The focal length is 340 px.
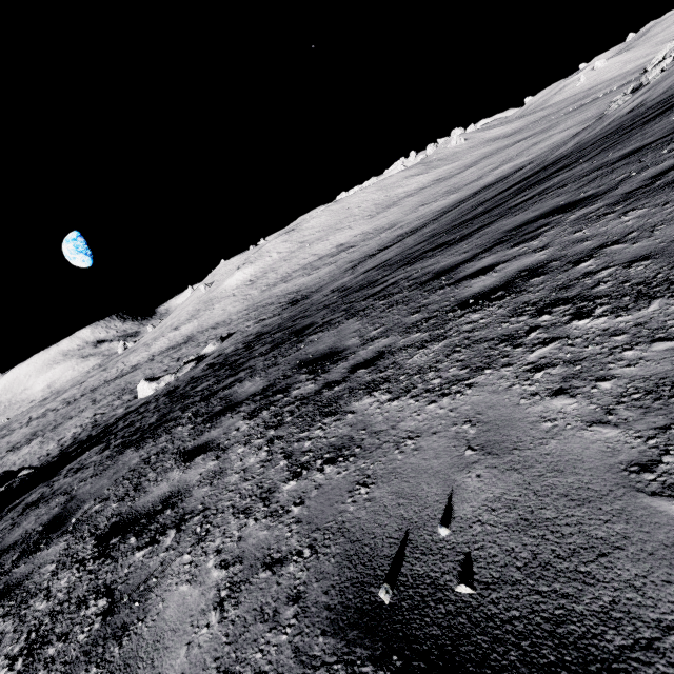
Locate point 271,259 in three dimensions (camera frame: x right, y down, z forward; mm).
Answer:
(-14075, -16552, 72062)

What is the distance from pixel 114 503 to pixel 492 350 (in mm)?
4366

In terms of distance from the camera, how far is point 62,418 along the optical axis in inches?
1661

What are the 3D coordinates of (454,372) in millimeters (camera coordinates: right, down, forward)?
(818, 246, 2348)

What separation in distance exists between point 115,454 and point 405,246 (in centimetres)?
1365

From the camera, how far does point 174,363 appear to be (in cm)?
3534

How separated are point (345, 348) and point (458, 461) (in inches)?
119

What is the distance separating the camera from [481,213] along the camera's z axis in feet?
34.0

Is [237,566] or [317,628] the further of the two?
[237,566]

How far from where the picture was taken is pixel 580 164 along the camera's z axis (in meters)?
7.99

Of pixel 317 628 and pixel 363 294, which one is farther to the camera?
pixel 363 294

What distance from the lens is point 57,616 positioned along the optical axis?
90.7 inches

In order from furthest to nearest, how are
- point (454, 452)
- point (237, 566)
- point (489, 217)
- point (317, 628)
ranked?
point (489, 217), point (237, 566), point (454, 452), point (317, 628)

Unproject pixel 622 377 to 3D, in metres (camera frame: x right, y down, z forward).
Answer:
(1.27, 0.18, 1.49)

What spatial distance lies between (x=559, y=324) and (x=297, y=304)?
22739 millimetres

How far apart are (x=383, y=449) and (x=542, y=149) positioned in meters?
48.3

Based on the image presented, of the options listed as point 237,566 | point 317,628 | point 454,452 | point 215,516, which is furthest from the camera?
point 215,516

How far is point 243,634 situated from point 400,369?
6.62 feet

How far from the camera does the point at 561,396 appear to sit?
62.6 inches

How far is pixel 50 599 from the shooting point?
2.59 meters

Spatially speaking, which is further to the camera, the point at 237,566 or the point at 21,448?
the point at 21,448

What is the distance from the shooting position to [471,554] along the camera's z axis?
116 cm

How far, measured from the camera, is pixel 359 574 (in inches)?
52.2
